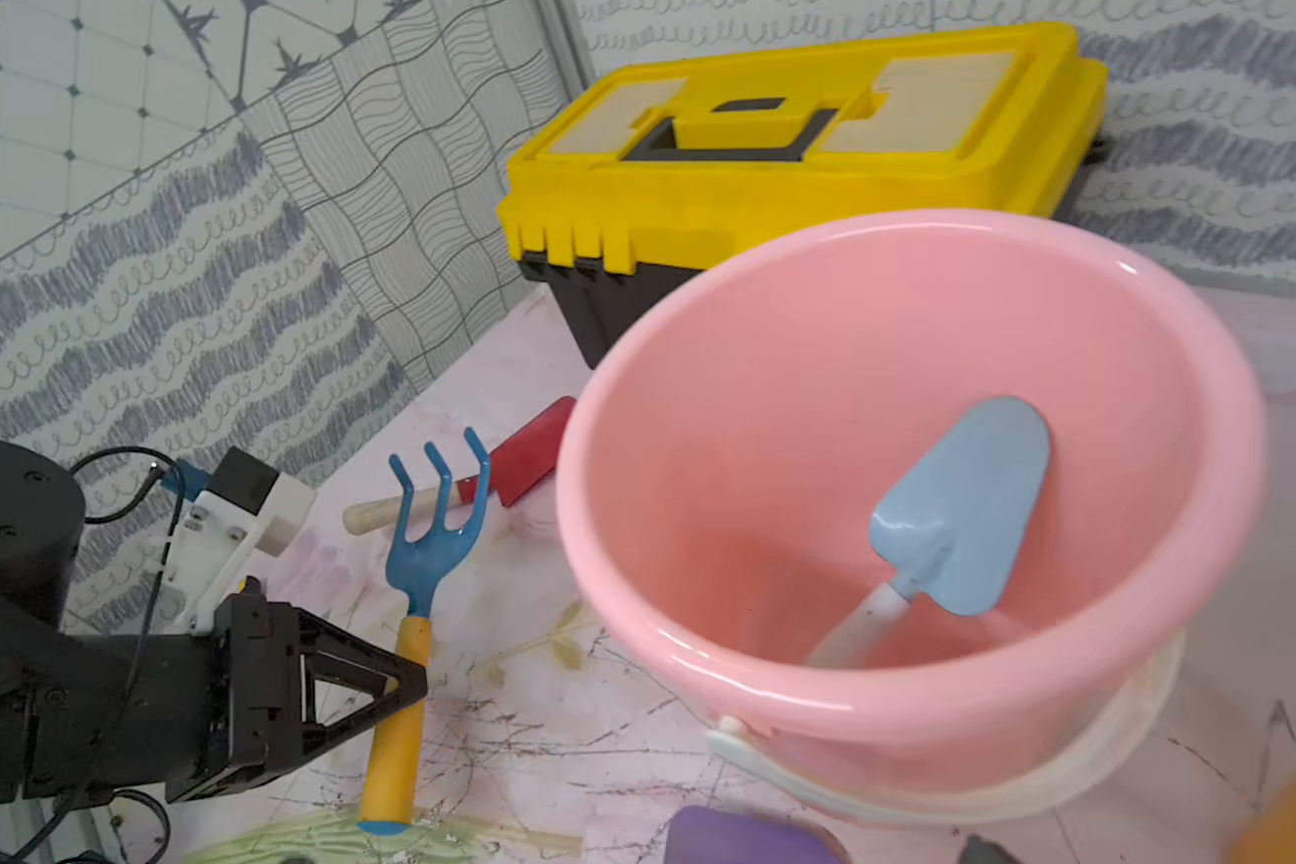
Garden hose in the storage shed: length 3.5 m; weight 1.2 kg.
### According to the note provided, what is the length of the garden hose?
3.5 m

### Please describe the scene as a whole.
A black robotic arm extends from the left towards a small hand fork with blue tines and a yellow handle. To the right stands a large pink bucket holding a light blue trowel, and behind it is a toolbox with a yellow lid and a dark base. A red-bladed tool with a pale handle also lies on the surface, and the walls behind bear grey and white patterns.

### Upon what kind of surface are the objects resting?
A pale pink, marble-patterned surface

### What's the bucket near x=720, y=505's width? (in meters) Leave out the unit.
0.211

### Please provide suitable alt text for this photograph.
A black robotic gripper is positioned beside toy-like gardening tools, a pink container and a yellow-lidded toolbox.

